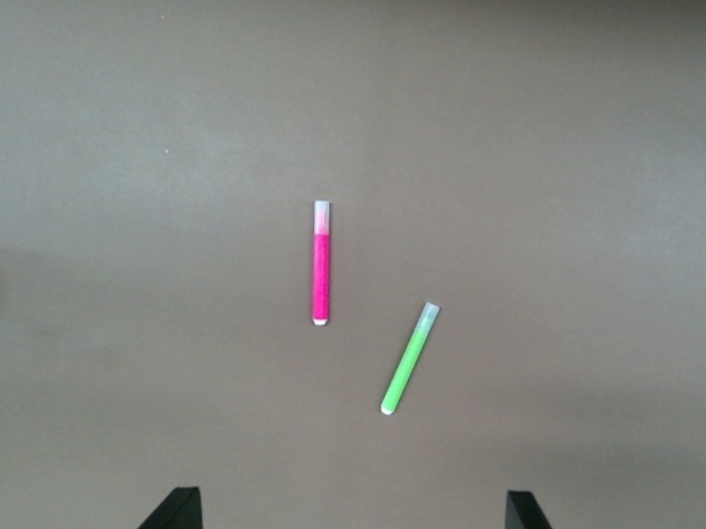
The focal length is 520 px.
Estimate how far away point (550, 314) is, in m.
0.565
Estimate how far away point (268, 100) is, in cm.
54.3
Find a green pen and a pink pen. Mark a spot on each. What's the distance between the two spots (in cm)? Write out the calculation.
Green pen: at (421, 330), depth ≈ 56.1 cm
Pink pen: at (320, 206), depth ≈ 55.2 cm
Offset across the image ≈ 17.2 cm
Depth offset = 56.1 - 55.2 = 0.9 cm
Distance = √(offset across the image² + depth offset²) = √(17.2² + 0.9²) = 17.2 cm
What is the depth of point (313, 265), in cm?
56.5
